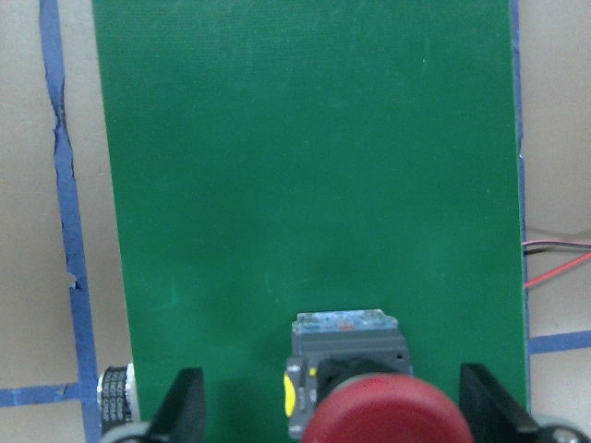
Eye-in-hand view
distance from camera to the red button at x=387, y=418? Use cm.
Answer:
Roughly 11.1 cm.
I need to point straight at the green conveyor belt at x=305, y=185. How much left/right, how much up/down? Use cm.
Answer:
Left by 0.9 cm / up by 7.1 cm.
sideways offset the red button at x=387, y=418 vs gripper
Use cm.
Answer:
Right by 1.2 cm.
